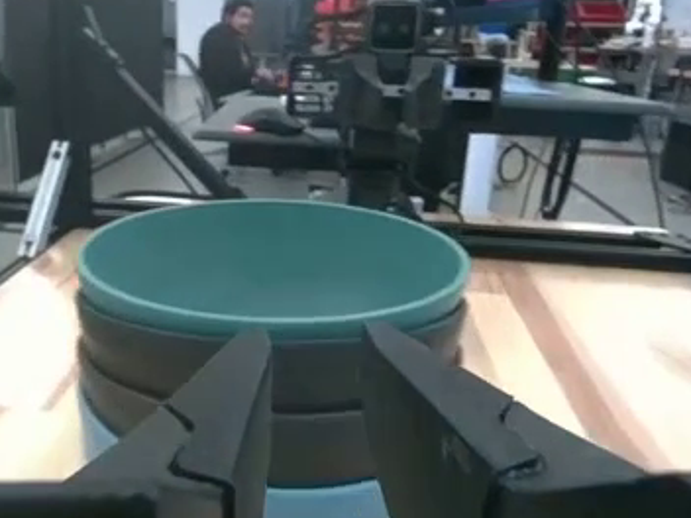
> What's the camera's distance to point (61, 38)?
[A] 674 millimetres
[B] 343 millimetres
A
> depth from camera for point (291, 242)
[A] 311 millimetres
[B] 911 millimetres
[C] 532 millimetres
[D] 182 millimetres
A
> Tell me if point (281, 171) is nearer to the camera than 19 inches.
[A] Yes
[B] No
B
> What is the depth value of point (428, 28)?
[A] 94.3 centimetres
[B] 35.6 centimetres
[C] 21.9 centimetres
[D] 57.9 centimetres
D
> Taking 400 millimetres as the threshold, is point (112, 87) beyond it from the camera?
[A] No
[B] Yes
B
